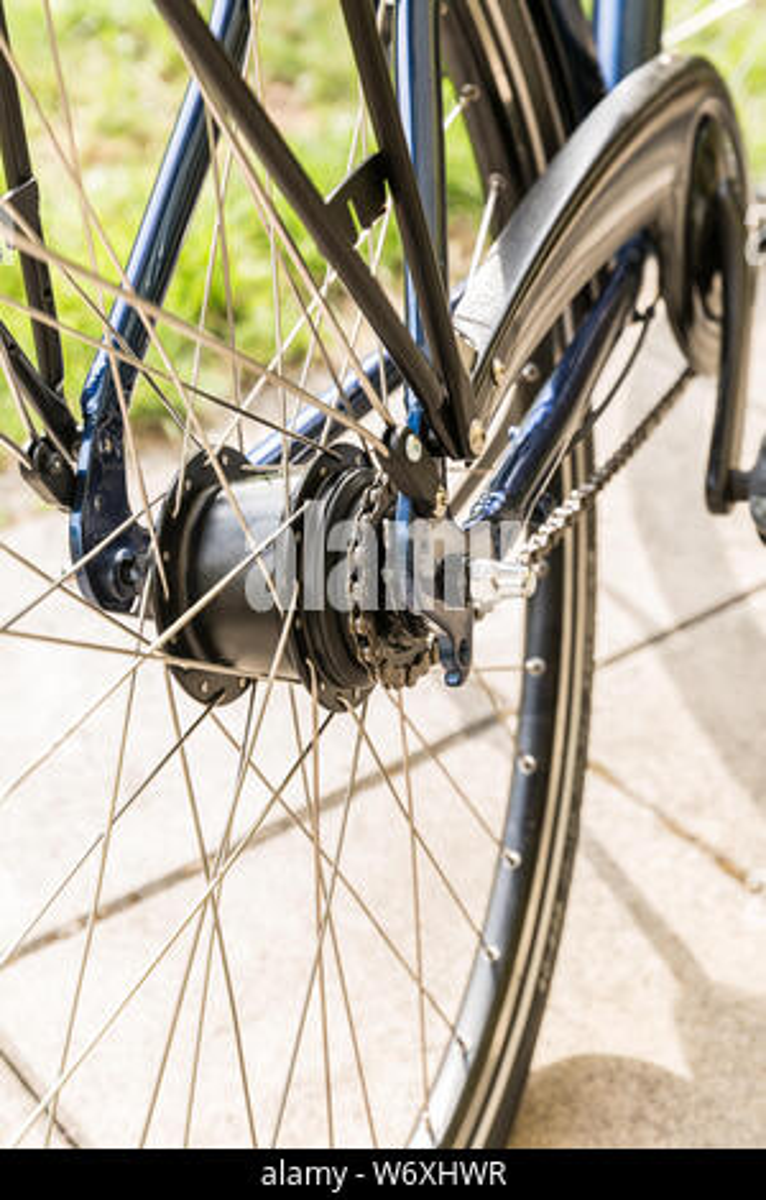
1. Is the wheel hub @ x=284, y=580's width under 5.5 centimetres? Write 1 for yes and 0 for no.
0
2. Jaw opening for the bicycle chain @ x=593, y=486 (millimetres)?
about 8 millimetres
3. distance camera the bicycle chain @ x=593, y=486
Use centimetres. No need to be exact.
about 111 centimetres
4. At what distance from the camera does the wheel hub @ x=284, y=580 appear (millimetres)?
about 926 millimetres
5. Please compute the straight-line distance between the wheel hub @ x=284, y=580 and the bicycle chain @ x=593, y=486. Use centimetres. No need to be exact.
about 24 centimetres
